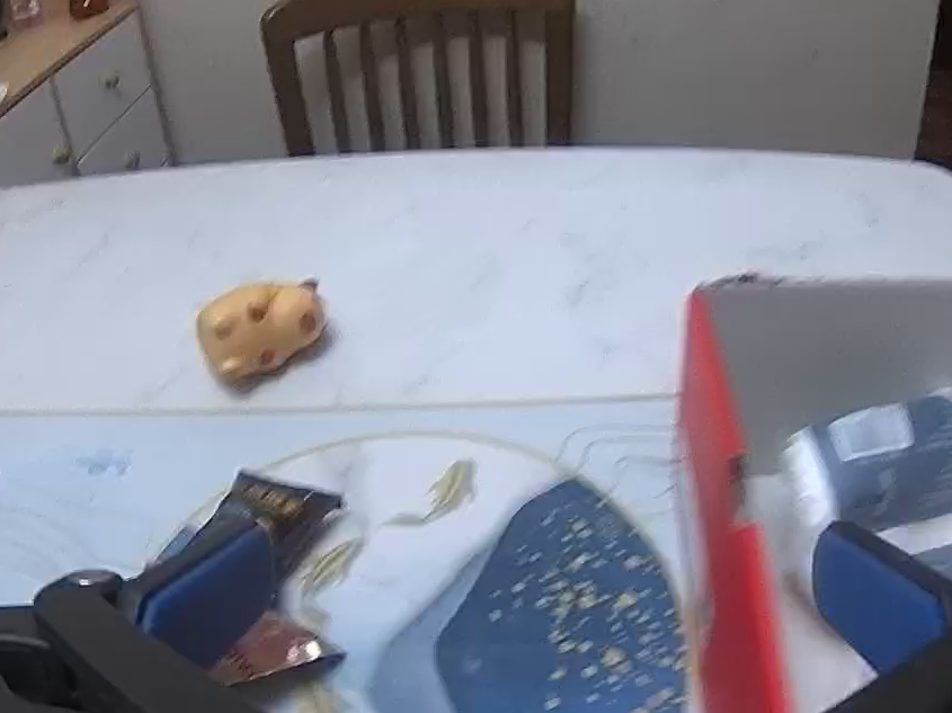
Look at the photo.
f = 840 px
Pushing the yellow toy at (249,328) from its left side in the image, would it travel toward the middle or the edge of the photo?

the middle

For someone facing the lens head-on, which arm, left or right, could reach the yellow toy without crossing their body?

right

